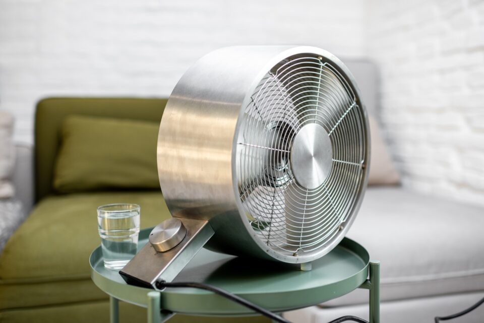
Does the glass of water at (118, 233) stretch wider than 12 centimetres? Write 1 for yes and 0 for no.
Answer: 0
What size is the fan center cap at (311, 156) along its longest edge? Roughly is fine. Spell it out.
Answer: eleven centimetres
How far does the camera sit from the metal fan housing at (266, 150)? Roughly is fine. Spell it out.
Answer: one hundred twenty-four centimetres
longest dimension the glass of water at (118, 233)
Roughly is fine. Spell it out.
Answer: twelve centimetres
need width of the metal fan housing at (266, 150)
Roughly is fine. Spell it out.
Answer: thirty-six centimetres
